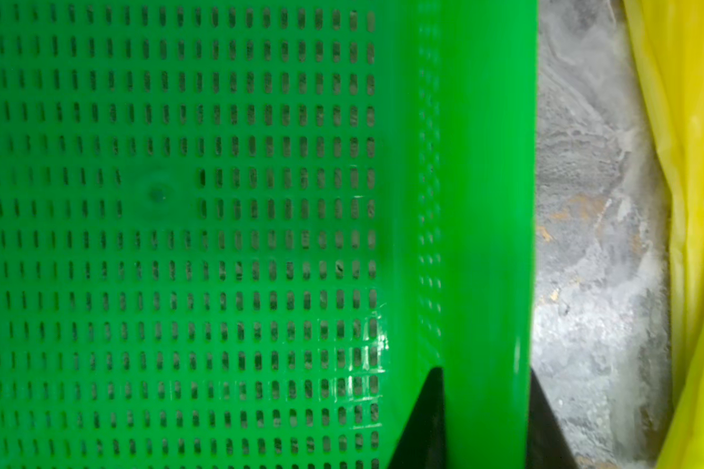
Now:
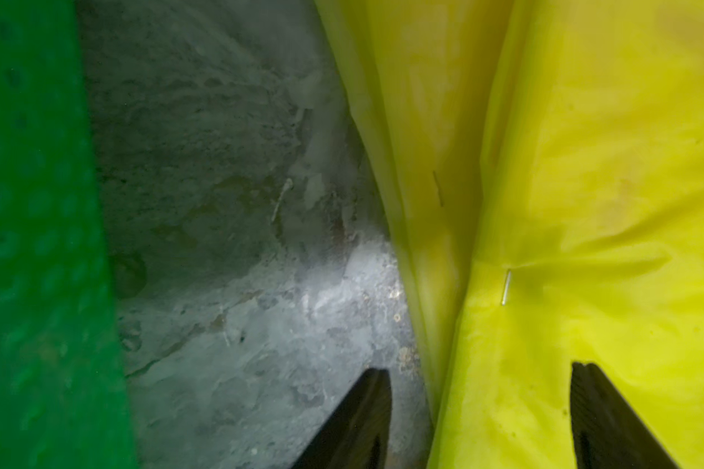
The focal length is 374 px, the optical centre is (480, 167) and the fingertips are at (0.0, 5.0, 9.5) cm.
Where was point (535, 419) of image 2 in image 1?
out of view
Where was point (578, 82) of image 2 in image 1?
out of view
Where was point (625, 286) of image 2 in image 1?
out of view
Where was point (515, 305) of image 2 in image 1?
out of view
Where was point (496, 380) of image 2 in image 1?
out of view
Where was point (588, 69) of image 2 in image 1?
out of view
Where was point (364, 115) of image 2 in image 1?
[668, 153]
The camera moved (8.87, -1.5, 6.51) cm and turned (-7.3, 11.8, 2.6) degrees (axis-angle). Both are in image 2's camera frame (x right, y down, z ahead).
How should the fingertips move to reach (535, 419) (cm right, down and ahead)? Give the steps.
Same point in image 1: out of view, so can't triangulate
Estimated depth ≈ 14.0 cm
Right of the camera ≈ 2.1 cm
Down from the camera ≈ 8.9 cm
Offset = (right, down, depth) - fingertips = (2.1, 8.9, 14.0) - (0.0, 5.0, 9.5) = (2.1, 3.9, 4.5) cm
Is that point where the fingertips would close? no
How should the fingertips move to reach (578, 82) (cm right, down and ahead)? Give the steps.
Same point in image 1: out of view, so can't triangulate
Estimated depth ≈ 11.6 cm
Right of the camera = (x - centre x) * depth / focal length = (578 - 480) * 11.6 / 374 = 3.0 cm
Down from the camera = (y - centre y) * depth / focal length = (82 - 167) * 11.6 / 374 = -2.6 cm
Offset = (right, down, depth) - fingertips = (3.0, -2.6, 11.6) - (0.0, 5.0, 9.5) = (3.0, -7.6, 2.1) cm
Is that point where the fingertips would close? no
